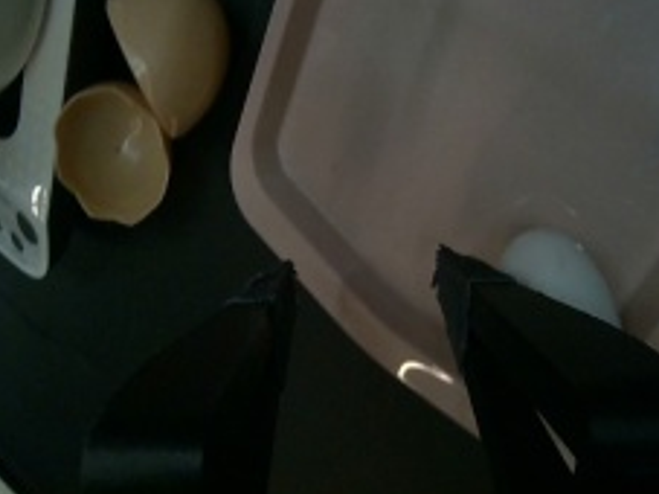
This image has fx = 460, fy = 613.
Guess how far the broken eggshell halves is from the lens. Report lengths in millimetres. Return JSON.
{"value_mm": 163}
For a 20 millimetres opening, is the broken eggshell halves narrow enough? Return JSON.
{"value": false}
